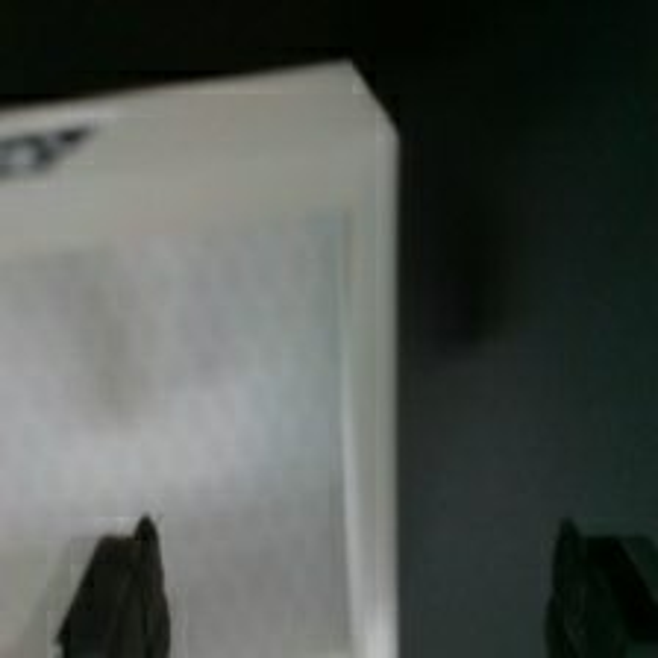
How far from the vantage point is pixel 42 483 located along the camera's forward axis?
102 millimetres

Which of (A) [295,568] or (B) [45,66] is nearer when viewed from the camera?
(B) [45,66]

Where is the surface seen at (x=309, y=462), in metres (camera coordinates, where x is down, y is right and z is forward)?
(0.018, -0.005, 0.106)

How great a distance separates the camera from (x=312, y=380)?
10.2cm

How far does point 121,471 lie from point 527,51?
3.87 inches

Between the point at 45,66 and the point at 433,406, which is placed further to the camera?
the point at 433,406

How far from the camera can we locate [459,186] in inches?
3.82

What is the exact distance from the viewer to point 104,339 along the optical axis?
0.096m

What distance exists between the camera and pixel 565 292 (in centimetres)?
10.4

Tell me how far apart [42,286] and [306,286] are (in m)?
0.053

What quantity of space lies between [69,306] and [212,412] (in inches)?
1.21

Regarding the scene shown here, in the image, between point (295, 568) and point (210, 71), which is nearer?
point (210, 71)

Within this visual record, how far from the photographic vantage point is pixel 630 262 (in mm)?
104

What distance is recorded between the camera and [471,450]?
0.111 meters

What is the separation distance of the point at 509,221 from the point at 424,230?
1.8cm

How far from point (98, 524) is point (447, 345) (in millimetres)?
82

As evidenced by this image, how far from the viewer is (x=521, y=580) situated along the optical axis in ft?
0.394

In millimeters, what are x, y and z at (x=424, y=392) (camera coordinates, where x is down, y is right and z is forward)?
(9, 21, 106)

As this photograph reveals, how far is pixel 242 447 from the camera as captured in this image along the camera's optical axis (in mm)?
104

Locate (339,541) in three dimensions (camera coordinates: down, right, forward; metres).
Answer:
(0.029, 0.001, 0.111)
